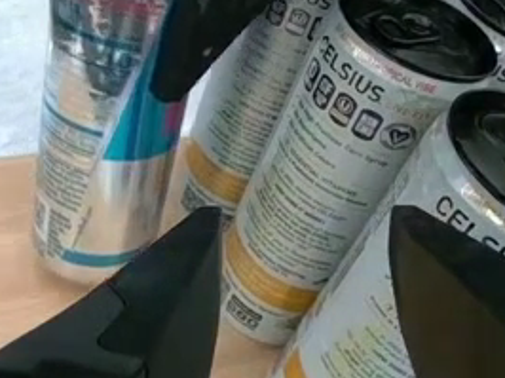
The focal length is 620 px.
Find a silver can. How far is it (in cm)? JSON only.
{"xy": [109, 128], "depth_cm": 20.6}
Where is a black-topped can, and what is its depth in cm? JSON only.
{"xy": [403, 54], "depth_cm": 17.8}
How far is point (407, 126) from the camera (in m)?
0.184
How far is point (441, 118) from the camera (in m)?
0.163
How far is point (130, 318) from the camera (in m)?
0.065
